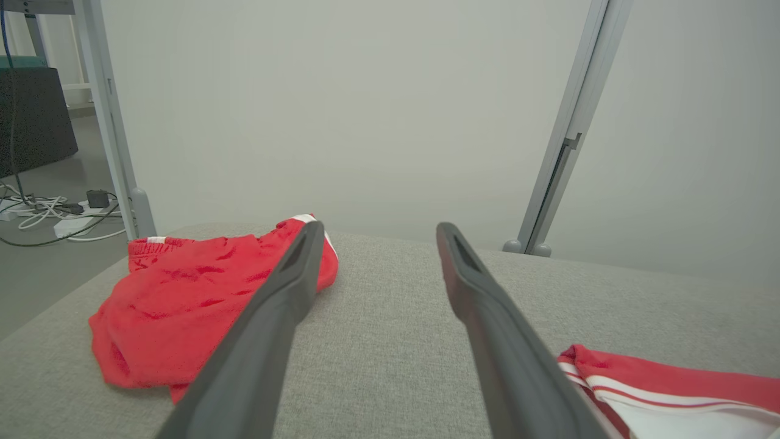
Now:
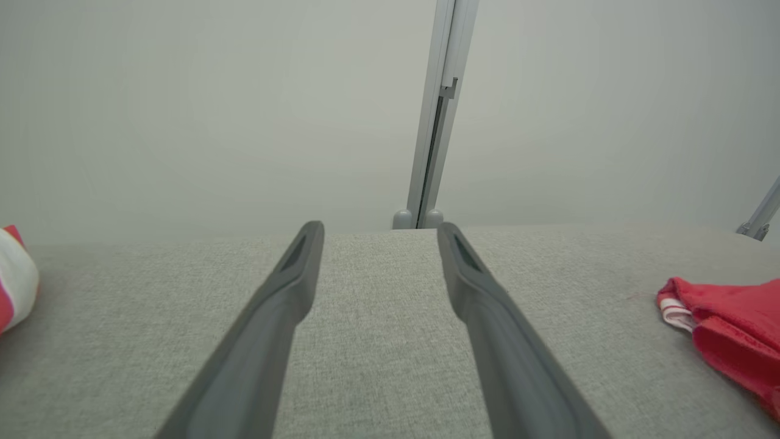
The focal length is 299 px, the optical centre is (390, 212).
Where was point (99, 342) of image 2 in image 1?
[368, 284]
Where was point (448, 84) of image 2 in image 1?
[572, 137]
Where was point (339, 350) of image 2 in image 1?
hidden
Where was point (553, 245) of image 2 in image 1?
[661, 286]
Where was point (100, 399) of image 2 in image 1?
[383, 310]
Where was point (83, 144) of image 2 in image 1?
[292, 160]
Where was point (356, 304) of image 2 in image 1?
[508, 294]
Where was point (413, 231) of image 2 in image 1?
[539, 256]
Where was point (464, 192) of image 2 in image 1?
[574, 232]
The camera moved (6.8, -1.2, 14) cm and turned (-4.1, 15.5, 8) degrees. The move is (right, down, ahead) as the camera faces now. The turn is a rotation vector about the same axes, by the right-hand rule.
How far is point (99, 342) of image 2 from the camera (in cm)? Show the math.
Same point in image 1: (368, 284)
Lens distortion: too large to triangulate
Depth ≈ 16.1 cm
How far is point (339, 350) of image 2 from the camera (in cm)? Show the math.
Same point in image 1: hidden, so can't triangulate
Depth ≈ 17.1 cm
